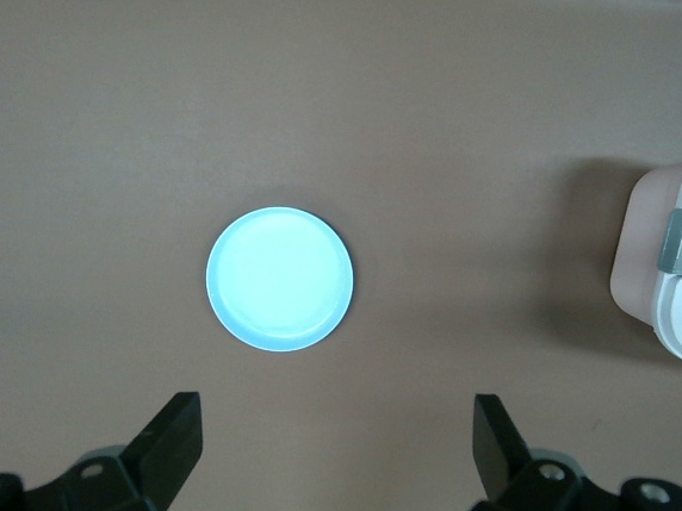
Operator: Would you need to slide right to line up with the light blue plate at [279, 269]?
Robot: No
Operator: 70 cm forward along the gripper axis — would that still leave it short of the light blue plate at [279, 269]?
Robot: No
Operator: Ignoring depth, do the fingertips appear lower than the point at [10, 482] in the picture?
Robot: No
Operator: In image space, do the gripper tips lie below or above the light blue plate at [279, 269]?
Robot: Below
